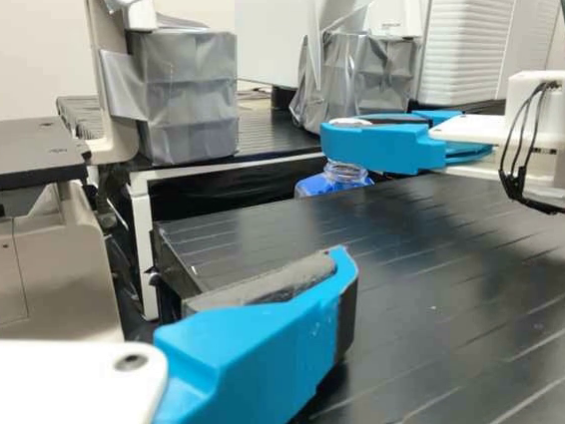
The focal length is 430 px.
1. How far would I have to move to get from the spot at <114, 108> to the bottle at <342, 175> in a straight line in cm? Number only.
19.5
2. depth from camera for the bottle at <342, 175>
Report lengths in cm. Number only.
37.4
3. How long would a straight line from the spot at <113, 171> to the spot at <420, 240> be in cm? Number only.
27.8
4. How far away from the viewer does the spot at <113, 171> sit in cm? Number only.
39.7
5. Which lies at a shorter distance from the camera: the spot at <114, 108> or the spot at <420, 240>?
spot at <420, 240>
6. what depth is the spot at <131, 221> at
Report lengths in cm. Number only.
39.9
7. How far is the spot at <107, 196> from me, looking through this camera in cm? Number only.
41.6
8. how far away is the spot at <498, 220> from the camera in this shot
Report lengths in cm. Number only.
28.9
